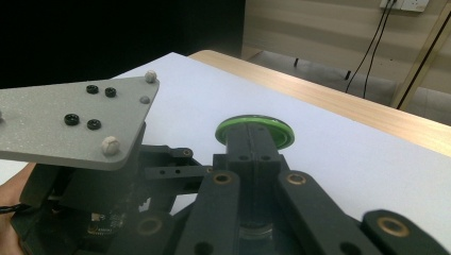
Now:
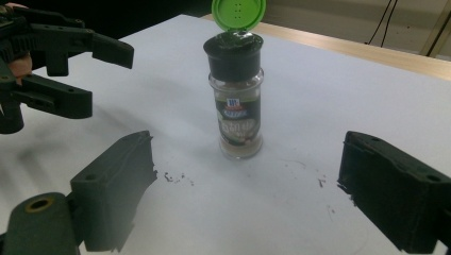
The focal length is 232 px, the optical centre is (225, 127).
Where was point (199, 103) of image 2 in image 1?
hidden
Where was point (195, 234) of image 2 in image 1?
out of view
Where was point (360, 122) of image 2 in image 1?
hidden
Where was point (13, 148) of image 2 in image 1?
out of view
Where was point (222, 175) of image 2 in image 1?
out of view
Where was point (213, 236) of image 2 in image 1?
out of view
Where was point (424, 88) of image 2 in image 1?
[442, 173]
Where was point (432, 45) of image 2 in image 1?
[413, 78]
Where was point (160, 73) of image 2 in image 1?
[147, 135]
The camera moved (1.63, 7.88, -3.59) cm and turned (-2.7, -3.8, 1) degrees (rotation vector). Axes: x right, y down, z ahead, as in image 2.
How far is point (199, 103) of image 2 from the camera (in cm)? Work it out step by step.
Match in image 1: hidden, so can't triangulate
Depth by eye ~ 28.5 cm
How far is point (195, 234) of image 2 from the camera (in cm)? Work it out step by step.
Match in image 1: out of view, so can't triangulate
Depth by eye ~ 16.7 cm
